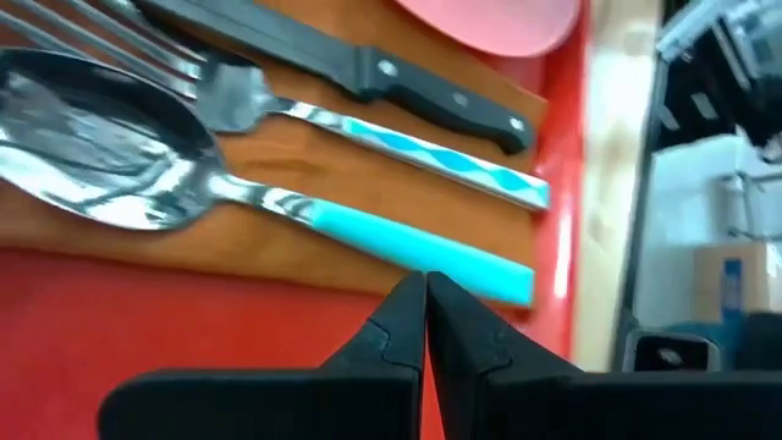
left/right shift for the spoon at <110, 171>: left by 3.3 in
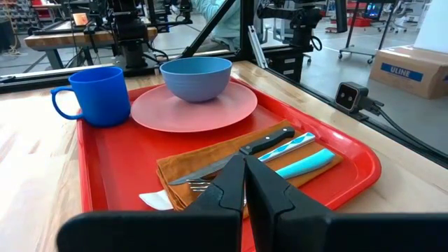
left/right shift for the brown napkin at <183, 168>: left by 2.6 in
